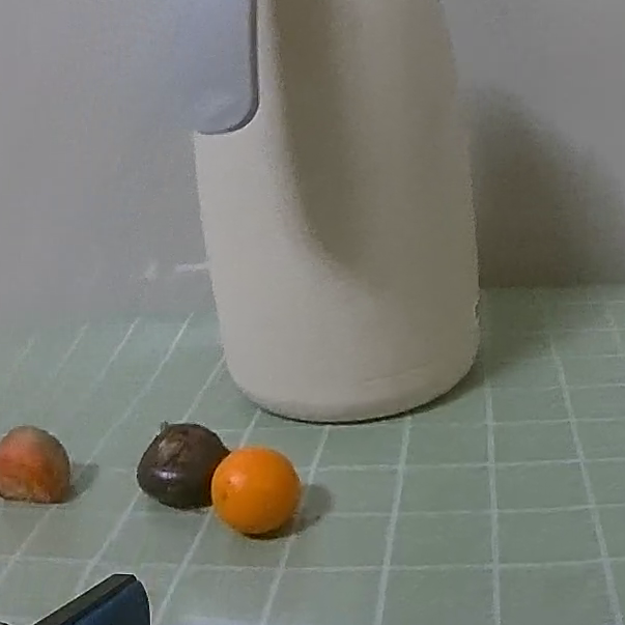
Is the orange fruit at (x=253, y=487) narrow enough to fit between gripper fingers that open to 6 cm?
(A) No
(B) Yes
(B)
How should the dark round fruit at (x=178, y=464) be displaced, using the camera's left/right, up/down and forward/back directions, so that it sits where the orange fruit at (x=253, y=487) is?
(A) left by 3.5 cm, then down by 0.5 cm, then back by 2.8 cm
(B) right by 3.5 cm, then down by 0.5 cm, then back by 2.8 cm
(B)
